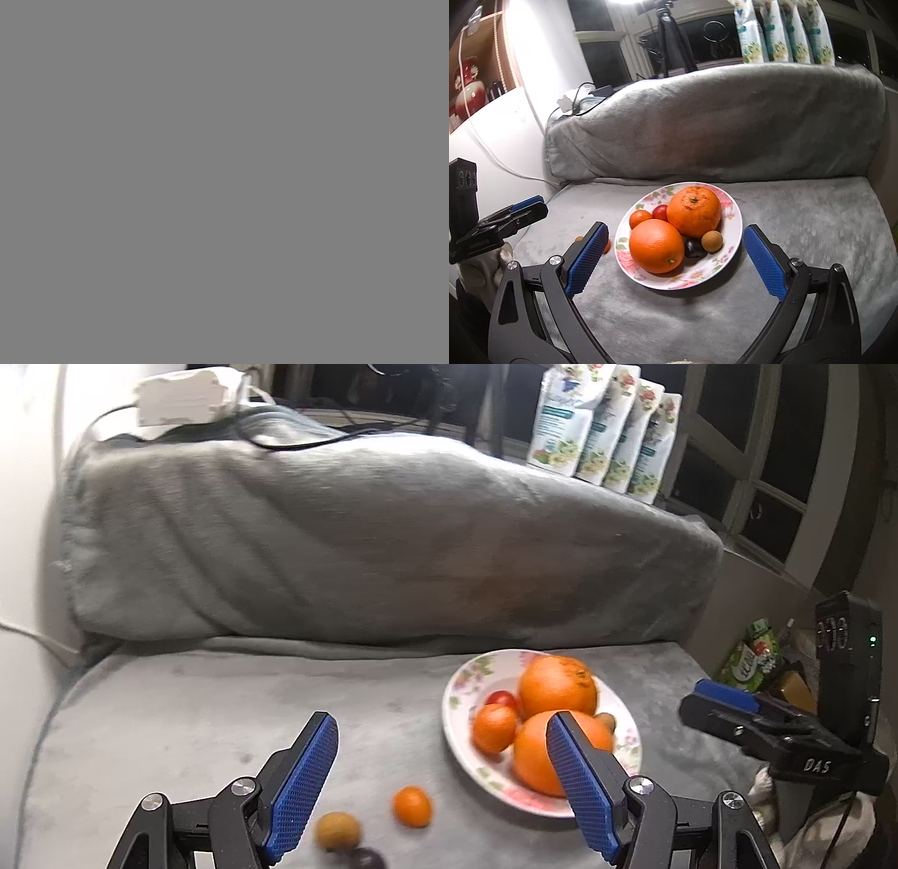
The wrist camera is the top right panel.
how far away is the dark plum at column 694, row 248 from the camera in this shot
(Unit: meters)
0.194 meters
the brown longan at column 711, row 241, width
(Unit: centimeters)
2.6 centimeters
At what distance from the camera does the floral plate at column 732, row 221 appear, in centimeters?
20.6 centimeters
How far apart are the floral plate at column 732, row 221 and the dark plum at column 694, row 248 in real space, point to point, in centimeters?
6.0 centimeters
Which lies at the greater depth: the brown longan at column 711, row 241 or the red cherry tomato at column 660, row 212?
the red cherry tomato
